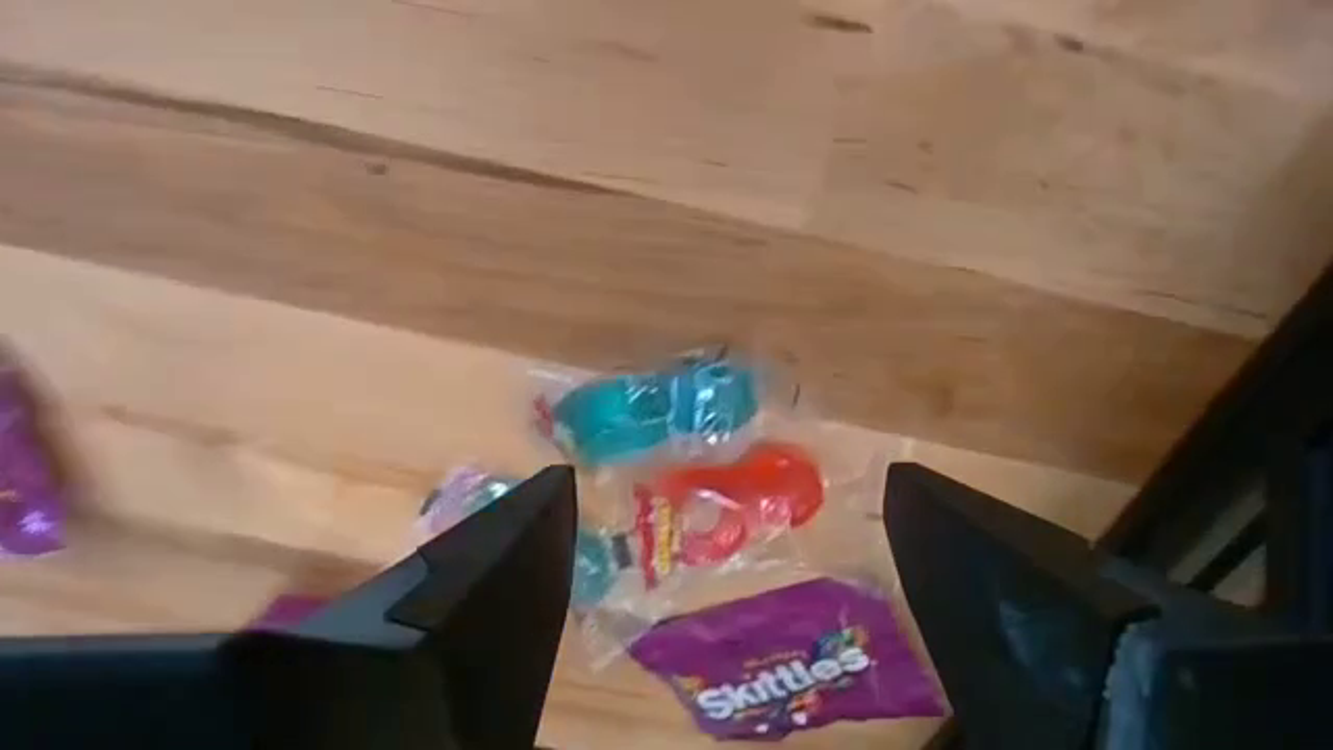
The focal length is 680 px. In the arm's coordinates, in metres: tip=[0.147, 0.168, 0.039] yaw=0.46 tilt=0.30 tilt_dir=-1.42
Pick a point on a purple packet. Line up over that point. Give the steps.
Purple packet: at (769, 665)
Where the gripper would land: (749, 337)
Gap right in the image: about 0.015 m
Gap up in the image: about -0.117 m
Image right, in the arm's axes = (cos(yaw), sin(yaw)) = (cos(0.46), sin(0.46)) = (0.896, 0.444)
Image up, in the arm's axes = (-sin(yaw), cos(yaw)) = (-0.444, 0.896)
Move = gap right * image right + gap up * image up = 0.015 * (0.896, 0.444) + (-0.117) * (-0.444, 0.896) = (0.065, -0.098) m
Goal = tip + move = (0.147, 0.168) + (0.065, -0.098) = (0.212, 0.070) m
Distance to move = sqrt(0.065^2 + (-0.098)^2) = 0.118 m
Already lined up (within 0.02 m)? 0.118 >= 0.02, so no
